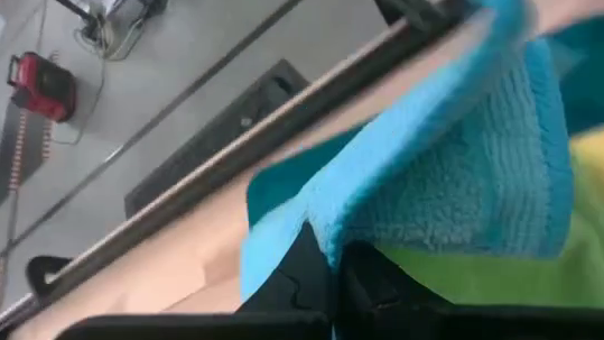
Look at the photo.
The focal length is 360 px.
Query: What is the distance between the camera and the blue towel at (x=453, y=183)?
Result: about 108 mm
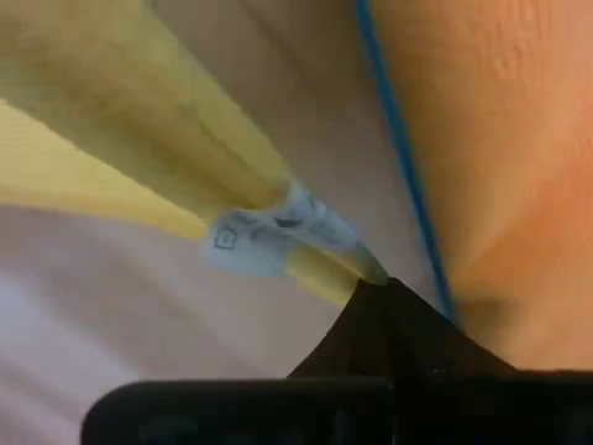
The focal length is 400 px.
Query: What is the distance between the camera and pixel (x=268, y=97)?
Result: about 128 mm
